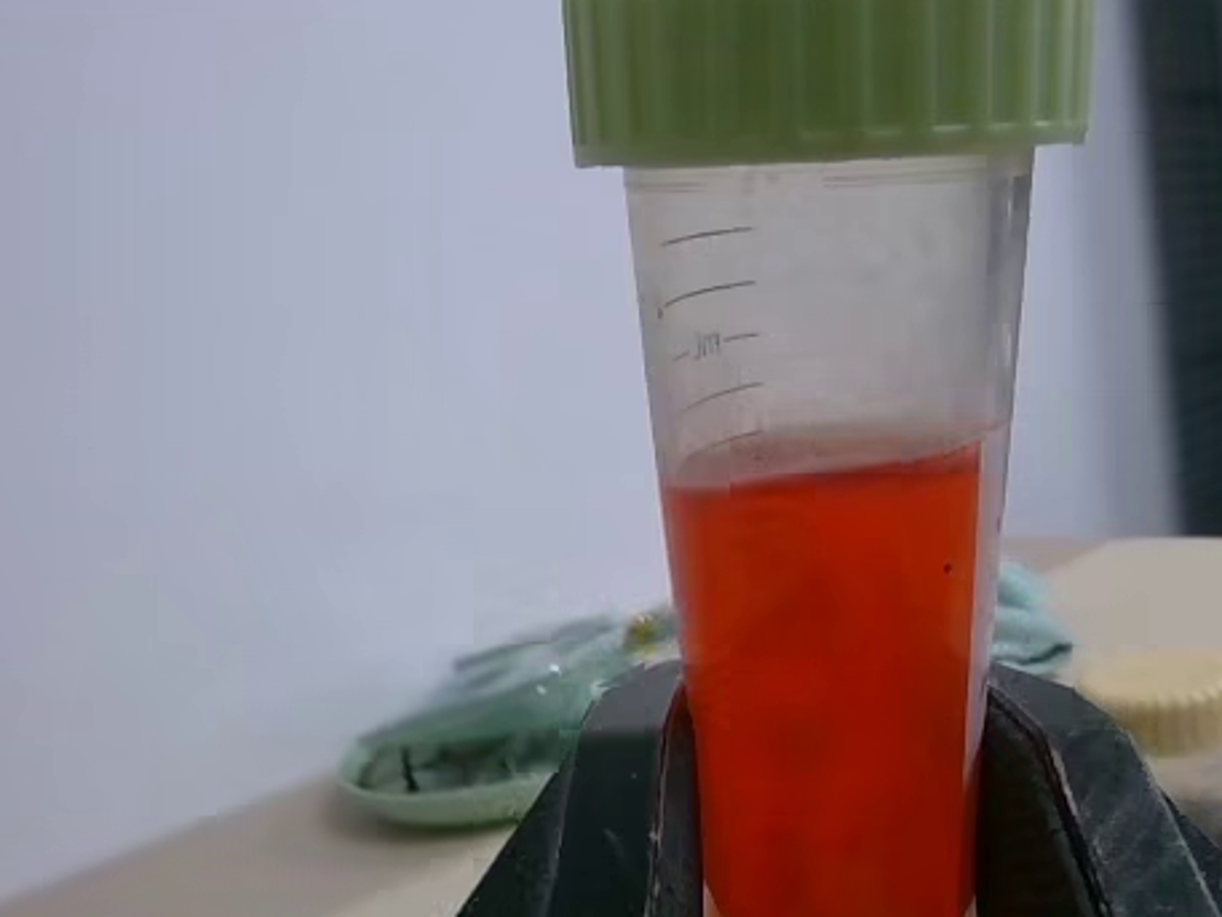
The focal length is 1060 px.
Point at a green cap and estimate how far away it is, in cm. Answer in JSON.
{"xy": [704, 60], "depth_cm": 5.9}
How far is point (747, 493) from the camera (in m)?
0.07
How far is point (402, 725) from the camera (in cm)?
54.9
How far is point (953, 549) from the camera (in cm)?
7.3
